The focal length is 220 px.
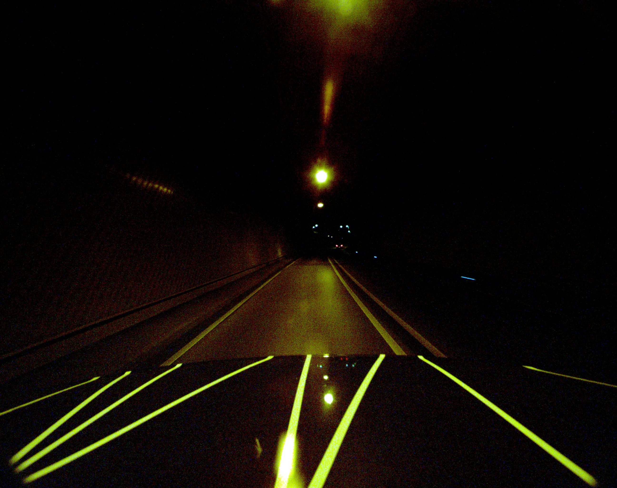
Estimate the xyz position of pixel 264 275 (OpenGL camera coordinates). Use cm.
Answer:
(-230, -148, -1093)

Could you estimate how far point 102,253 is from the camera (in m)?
3.50

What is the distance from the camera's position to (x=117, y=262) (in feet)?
12.5

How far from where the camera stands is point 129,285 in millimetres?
3980

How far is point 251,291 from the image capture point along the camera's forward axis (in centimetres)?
802

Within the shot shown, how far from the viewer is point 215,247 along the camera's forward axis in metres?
7.43

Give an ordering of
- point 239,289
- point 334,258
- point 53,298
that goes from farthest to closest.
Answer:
point 334,258 > point 239,289 > point 53,298

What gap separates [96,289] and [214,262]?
12.9 feet

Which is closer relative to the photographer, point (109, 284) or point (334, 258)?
point (109, 284)

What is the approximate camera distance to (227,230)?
864 centimetres

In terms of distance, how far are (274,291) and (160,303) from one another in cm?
381

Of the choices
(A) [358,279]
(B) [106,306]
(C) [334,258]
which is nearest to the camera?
(B) [106,306]

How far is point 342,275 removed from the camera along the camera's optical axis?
10491mm

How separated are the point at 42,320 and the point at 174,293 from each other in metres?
2.53

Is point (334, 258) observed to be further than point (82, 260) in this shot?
Yes

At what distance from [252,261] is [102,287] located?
8.12m

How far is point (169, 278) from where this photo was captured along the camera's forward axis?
507cm

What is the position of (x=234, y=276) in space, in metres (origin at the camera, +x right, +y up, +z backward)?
(-3.11, -1.25, -8.94)

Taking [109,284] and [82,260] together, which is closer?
[82,260]

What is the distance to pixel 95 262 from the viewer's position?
3.40m

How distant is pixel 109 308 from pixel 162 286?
126 cm

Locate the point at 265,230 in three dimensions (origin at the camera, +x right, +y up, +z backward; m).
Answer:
(-3.04, 1.11, -15.02)

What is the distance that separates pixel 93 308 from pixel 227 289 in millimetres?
4722
